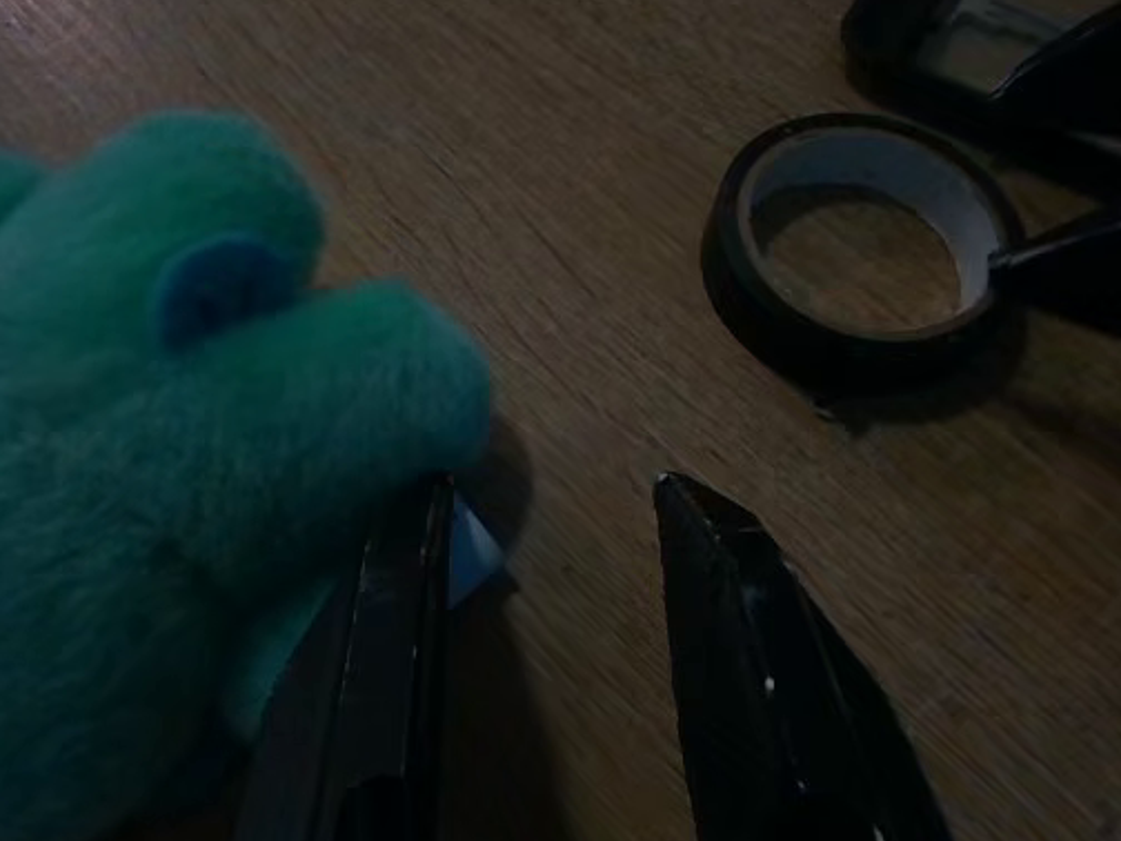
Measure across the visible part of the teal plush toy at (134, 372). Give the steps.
Real size ≈ 7.7 cm
Edge pixels: (134, 125), (134, 810)
Size in the image = 810 − 125 = 685 px
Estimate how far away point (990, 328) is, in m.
0.14
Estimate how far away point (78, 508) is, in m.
0.09
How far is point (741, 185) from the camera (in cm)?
14.4
